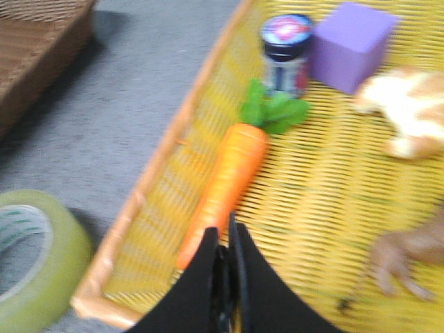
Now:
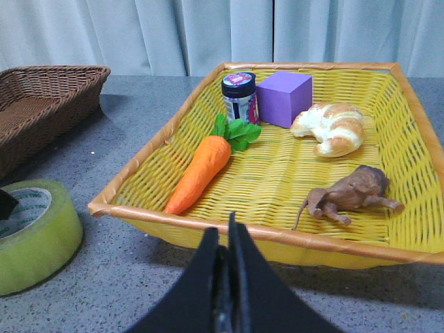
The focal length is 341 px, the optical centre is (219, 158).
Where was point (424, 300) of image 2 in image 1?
out of view
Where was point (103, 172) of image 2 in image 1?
[100, 160]
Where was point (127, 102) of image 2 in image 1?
[128, 27]
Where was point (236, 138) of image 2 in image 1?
[276, 120]
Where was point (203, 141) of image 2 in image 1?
[230, 135]
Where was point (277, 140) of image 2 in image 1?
[331, 115]
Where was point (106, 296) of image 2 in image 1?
out of view
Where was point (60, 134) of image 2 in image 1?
[45, 88]
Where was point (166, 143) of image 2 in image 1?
[180, 144]
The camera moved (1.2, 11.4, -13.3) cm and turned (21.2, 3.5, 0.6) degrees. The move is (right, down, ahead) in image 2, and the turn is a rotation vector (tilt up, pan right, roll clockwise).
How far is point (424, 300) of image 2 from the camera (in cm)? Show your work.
Same point in image 1: out of view, so can't triangulate
Depth by eye ≈ 27.4 cm
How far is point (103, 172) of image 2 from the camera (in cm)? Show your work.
Same point in image 1: (100, 160)
Lens distortion: small
Corrected for the turn = (100, 160) rotated by (-21.2, -3.5, -0.6) degrees = (66, 296)
Disparity in y = 296 - 172 = 124 px
Pixels from centre = 296 - 158 = 138 px
Depth = (focal length × move down - pixels from centre × move ahead) / disparity = (341 × 11.4 - 138 × (-13.3)) / 124 = (3887.4 - (-1835.4)) / 124 = 5722.8 / 124 = 46.2 cm
